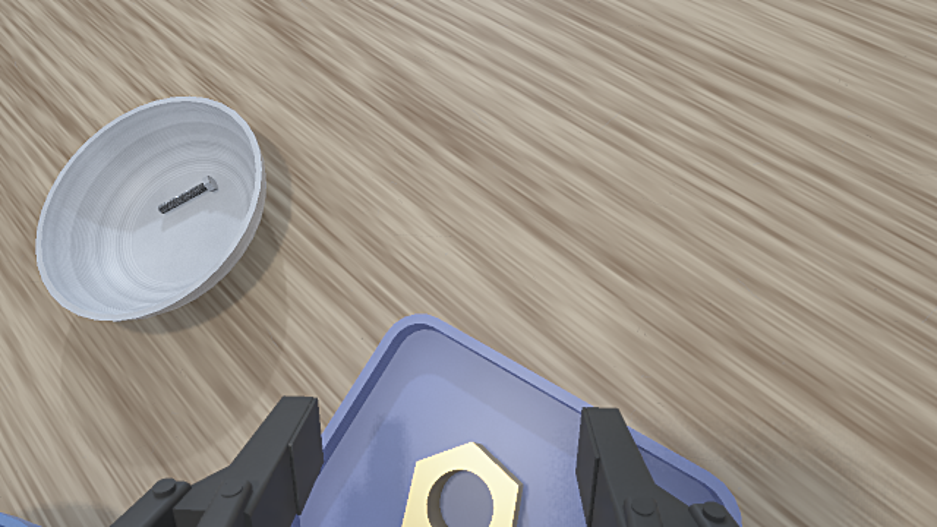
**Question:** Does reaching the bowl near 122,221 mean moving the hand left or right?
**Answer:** left

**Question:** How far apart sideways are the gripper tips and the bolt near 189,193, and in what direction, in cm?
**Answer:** left: 14.9cm

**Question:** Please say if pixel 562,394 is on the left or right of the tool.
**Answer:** right

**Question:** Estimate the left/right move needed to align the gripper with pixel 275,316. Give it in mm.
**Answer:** left: 92mm

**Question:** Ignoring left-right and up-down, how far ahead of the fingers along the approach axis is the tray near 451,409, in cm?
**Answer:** 5.8cm

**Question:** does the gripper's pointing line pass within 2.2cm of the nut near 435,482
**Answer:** nope

